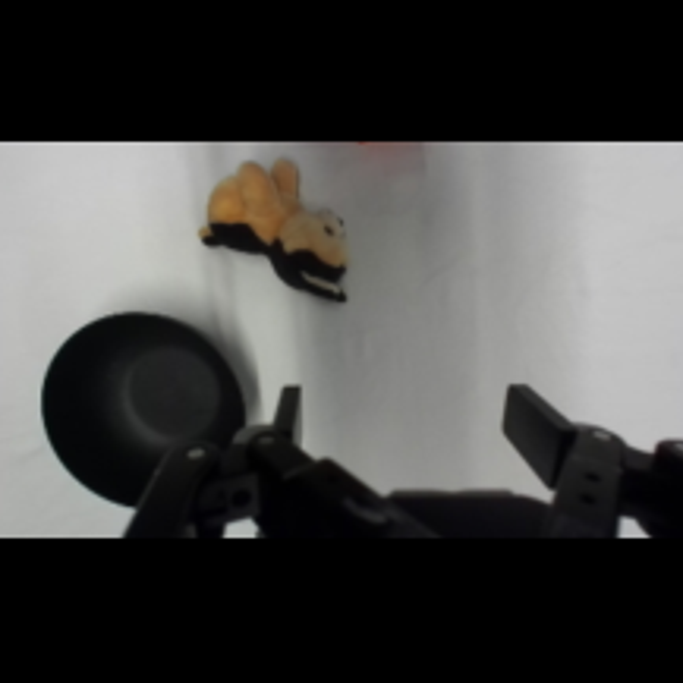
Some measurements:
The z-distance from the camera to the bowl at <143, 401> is 37.3 cm.
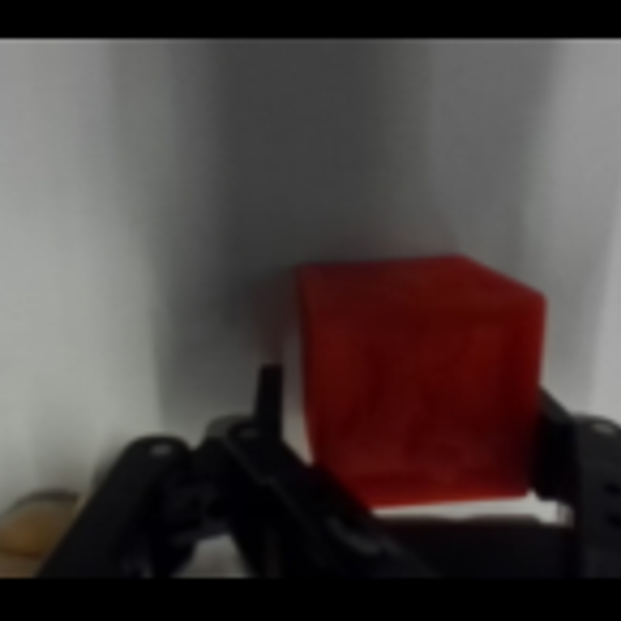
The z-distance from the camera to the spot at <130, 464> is 10.0 cm.
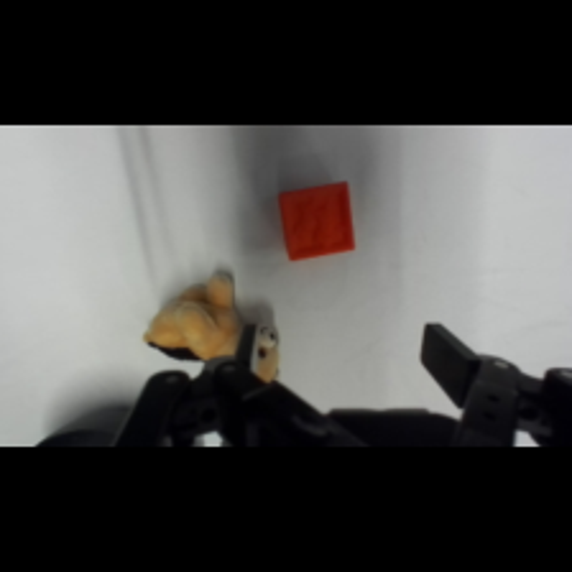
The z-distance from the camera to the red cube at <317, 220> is 24.9 cm.
